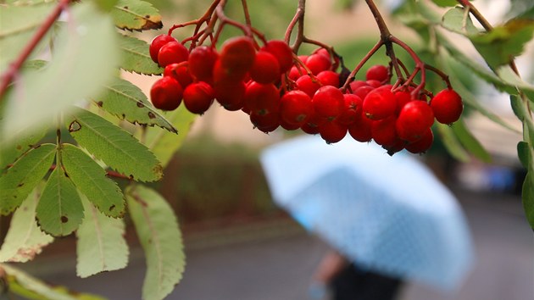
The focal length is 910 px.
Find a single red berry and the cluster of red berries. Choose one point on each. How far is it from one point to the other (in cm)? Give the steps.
Single red berry: pixel (414, 120), depth ≈ 24.1 cm
Cluster of red berries: pixel (297, 93), depth ≈ 23.5 cm
Difference across the image ≈ 3.2 cm
Depth difference = 24.1 − 23.5 = 0.6 cm
Distance = √(difference across the image² + depth difference²) = √(3.2² + 0.6²) = 3.3 cm
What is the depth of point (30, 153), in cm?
24.1
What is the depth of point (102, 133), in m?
0.24
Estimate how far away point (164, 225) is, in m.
0.29
